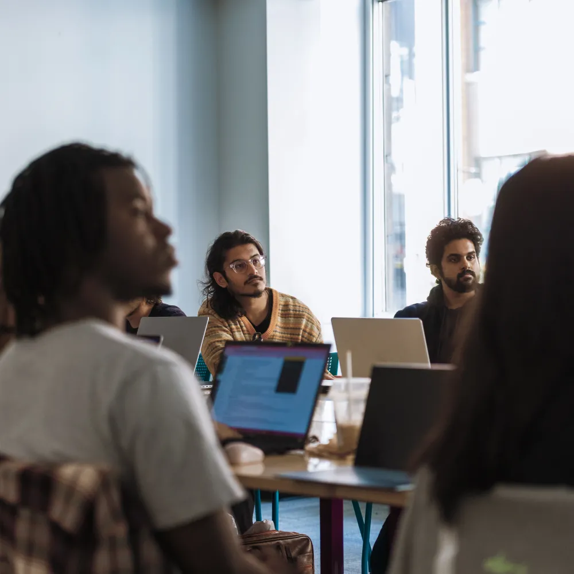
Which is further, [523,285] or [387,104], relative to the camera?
[387,104]

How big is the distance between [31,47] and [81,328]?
3729mm

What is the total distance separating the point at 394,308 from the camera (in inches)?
208

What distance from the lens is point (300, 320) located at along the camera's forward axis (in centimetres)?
367

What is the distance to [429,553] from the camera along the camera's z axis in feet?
2.82

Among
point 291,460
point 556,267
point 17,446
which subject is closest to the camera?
point 556,267

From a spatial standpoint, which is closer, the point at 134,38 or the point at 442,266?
the point at 442,266

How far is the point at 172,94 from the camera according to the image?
501cm

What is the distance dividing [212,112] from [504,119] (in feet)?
5.77

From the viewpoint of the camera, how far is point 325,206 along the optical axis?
5.13 meters

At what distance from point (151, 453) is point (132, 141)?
13.1 ft

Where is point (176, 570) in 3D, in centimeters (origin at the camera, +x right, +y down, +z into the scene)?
(-13, 35, 104)

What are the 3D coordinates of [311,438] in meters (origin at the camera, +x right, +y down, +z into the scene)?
(0.06, 0.35, 1.96)

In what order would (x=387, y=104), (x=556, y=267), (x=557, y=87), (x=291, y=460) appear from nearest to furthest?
(x=556, y=267), (x=291, y=460), (x=557, y=87), (x=387, y=104)

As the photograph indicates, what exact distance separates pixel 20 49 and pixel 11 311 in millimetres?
3580

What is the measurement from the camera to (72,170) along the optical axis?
1.13m

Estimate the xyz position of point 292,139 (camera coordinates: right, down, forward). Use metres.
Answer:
(0.03, -0.86, 4.97)

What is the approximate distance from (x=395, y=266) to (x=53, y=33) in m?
2.39

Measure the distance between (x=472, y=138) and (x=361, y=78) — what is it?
947mm

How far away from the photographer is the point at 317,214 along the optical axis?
5086mm

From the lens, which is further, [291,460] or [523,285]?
[291,460]

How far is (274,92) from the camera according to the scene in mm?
4902

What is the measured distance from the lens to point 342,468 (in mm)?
1634
